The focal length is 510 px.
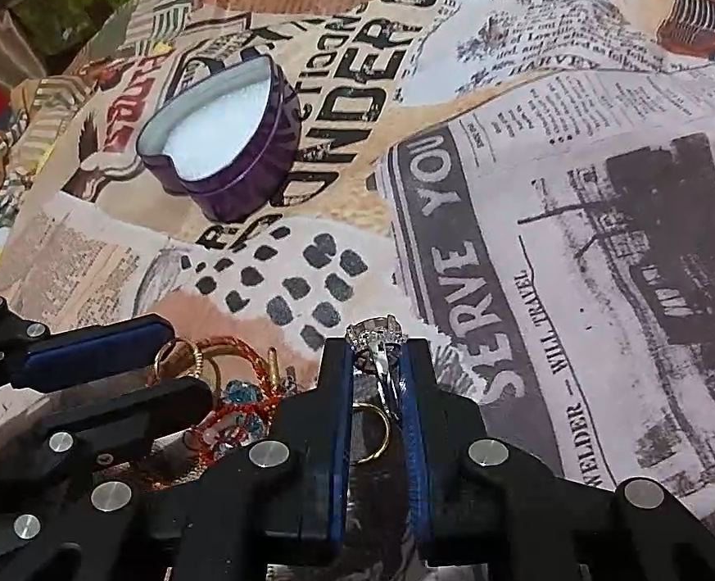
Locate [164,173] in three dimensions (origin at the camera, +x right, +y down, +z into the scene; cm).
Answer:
(-11.6, -6.7, 28.0)

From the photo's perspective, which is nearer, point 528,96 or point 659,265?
point 659,265

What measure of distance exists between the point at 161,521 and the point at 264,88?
0.853 feet

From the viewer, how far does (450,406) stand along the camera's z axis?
0.097 m

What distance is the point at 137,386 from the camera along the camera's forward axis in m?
0.177

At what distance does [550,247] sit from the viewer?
170 mm

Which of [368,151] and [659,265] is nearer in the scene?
[659,265]

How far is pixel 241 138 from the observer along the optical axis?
26.4 centimetres

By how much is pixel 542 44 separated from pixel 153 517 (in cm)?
26.9

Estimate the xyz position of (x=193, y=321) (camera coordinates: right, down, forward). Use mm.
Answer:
(-62, 13, 185)

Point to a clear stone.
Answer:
(377,333)

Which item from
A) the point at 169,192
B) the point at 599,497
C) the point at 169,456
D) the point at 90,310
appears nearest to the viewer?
the point at 599,497

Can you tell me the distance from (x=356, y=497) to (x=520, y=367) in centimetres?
6.0

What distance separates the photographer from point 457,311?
0.528 ft

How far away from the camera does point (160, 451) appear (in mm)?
155

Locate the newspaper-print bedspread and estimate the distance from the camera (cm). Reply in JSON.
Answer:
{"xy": [670, 181], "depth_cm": 17.4}

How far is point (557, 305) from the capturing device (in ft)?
0.505

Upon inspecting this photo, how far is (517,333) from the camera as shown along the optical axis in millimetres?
150
